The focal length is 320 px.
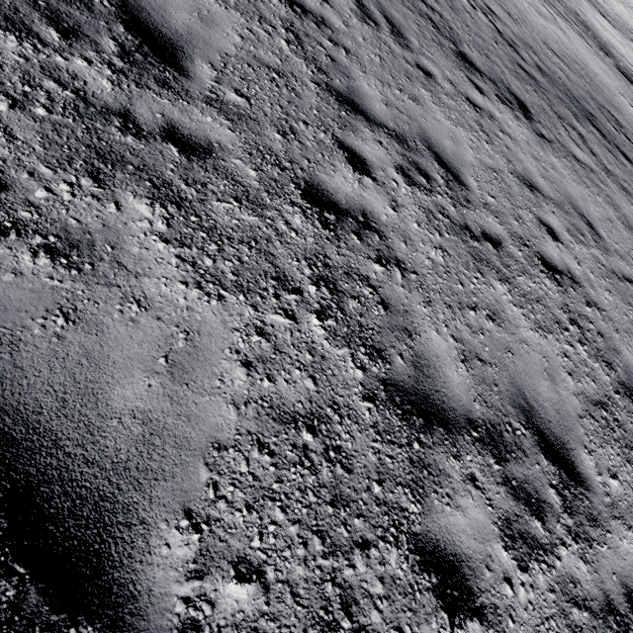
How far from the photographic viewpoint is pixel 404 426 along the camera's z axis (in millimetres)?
2549

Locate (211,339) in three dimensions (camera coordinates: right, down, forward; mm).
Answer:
(-708, 156, 2127)

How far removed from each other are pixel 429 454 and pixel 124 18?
489 centimetres

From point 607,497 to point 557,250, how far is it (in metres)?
3.84

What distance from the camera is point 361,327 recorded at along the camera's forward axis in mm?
2785

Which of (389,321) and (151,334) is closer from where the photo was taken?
(151,334)

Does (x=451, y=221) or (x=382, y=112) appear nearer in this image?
(x=451, y=221)

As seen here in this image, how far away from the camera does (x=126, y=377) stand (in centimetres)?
181

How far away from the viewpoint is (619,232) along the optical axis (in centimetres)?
738

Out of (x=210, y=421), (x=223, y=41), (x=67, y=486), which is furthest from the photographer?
(x=223, y=41)

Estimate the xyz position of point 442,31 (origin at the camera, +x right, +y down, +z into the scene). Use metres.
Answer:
(3.18, -7.20, 7.99)

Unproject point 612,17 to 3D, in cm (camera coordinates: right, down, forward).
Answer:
(3761, -3799, 4019)

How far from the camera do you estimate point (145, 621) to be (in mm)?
1442

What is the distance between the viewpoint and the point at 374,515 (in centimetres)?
213

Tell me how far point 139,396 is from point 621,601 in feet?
14.4

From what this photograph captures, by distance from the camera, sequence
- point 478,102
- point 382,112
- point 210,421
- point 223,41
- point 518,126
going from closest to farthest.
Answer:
point 210,421 → point 223,41 → point 382,112 → point 478,102 → point 518,126

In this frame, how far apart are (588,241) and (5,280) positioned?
8525 mm

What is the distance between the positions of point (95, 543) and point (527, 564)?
3.07m

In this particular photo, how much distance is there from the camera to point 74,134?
230cm

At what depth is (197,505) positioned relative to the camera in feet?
5.61

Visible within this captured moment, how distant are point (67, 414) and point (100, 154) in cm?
186

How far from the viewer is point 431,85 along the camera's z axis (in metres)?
6.11

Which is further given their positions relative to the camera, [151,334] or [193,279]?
[193,279]
